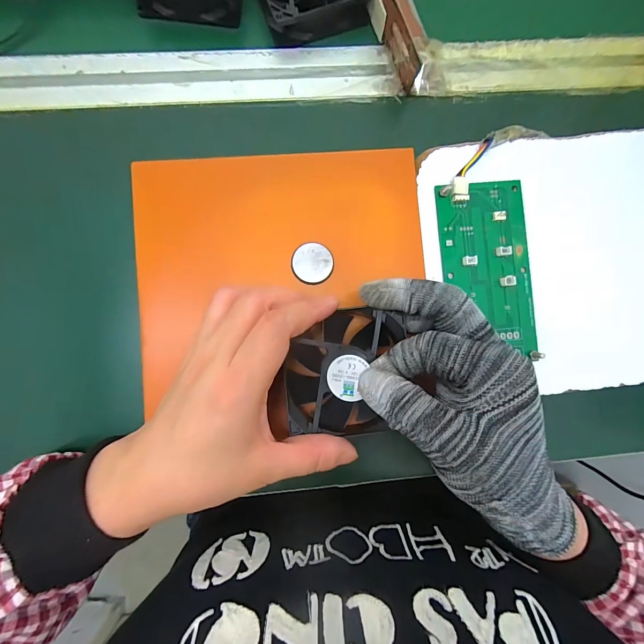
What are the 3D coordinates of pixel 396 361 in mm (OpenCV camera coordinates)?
(42, 23, 183)

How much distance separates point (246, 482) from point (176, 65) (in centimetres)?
30.4

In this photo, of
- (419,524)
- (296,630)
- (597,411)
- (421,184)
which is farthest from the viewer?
(597,411)

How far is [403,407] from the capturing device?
0.162 m

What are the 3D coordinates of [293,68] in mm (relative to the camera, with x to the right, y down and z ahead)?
(-23, -202, 257)

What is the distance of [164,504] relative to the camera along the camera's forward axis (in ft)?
0.539

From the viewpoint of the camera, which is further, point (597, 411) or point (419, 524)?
point (597, 411)

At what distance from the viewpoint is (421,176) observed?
0.791 ft

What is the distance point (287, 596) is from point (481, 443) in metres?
0.125

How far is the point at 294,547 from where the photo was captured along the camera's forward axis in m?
0.194

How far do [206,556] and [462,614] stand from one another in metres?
0.144

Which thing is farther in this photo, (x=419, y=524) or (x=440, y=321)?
(x=419, y=524)

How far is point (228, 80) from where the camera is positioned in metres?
0.253

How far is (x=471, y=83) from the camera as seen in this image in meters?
0.264

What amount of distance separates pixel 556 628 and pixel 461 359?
14.2 centimetres

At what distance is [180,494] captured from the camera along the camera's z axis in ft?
0.541

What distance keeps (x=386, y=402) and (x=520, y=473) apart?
0.223ft

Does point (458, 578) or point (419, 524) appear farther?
point (419, 524)

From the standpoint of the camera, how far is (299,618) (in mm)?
157

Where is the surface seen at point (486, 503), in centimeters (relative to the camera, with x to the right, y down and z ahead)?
(7.8, 8.6, 15.4)

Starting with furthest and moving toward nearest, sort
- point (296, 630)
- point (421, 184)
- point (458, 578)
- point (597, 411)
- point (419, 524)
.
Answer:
point (597, 411) → point (421, 184) → point (419, 524) → point (458, 578) → point (296, 630)

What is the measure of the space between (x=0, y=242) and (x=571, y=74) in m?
0.814

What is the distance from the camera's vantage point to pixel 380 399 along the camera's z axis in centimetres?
17.1
